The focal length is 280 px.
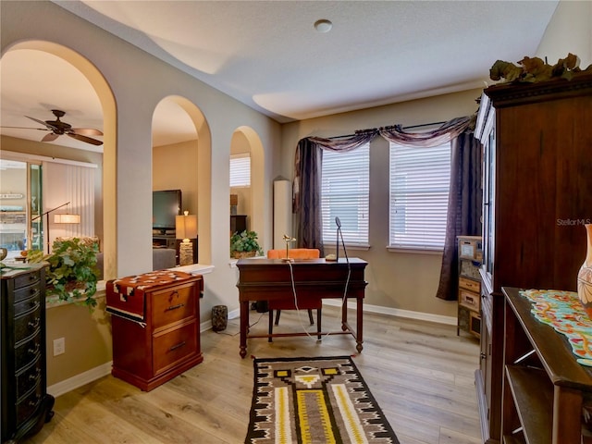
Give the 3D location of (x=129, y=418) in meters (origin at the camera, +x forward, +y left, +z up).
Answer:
(1.79, 1.05, -1.24)

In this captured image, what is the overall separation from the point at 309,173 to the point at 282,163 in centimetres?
61

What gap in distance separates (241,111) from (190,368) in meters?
3.01

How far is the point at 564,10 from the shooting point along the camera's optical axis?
73.1 inches

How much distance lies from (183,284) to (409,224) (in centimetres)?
277

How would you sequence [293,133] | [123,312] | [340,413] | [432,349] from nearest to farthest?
1. [340,413]
2. [123,312]
3. [432,349]
4. [293,133]

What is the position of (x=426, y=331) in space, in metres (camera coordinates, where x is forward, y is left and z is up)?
(3.20, -1.47, -1.23)

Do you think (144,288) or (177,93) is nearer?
(144,288)

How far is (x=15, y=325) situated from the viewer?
1.50 metres

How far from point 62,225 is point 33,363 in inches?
215

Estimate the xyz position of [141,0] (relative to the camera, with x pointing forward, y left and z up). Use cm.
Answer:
(196, 106, 153)

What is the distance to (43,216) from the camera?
5.68 m

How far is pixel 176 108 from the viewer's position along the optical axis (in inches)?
161

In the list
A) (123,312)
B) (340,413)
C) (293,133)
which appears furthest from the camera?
(293,133)

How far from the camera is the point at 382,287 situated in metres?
3.81

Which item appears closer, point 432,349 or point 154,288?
point 154,288

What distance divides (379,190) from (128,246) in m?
2.97

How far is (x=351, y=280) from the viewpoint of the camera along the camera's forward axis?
263cm

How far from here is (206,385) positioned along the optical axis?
216 centimetres

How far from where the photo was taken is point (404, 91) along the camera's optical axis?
134 inches

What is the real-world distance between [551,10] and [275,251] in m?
3.01

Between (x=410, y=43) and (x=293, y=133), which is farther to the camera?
(x=293, y=133)

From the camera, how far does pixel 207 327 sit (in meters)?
3.22
